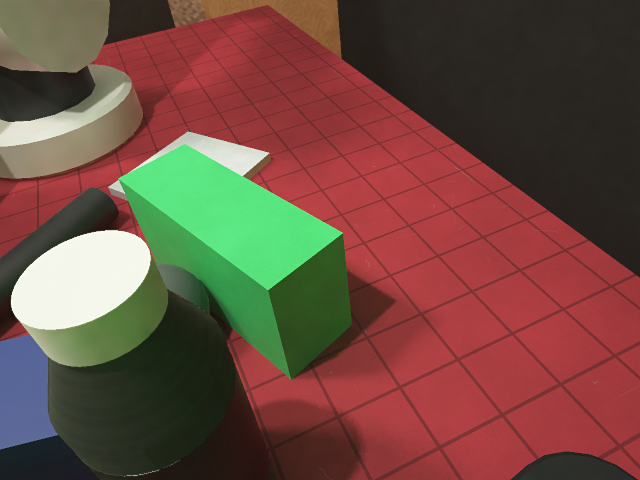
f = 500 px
| point-to-point distance the bottle at column 136, row 367–the block at column 246, row 254 (cm) | 9 |
| point-to-point distance the surface at column 149, row 106–the surface at column 76, row 345 (cm) | 38 |
| point-to-point distance the surface at column 7, row 426–the surface at column 272, row 257 (cm) | 10 |
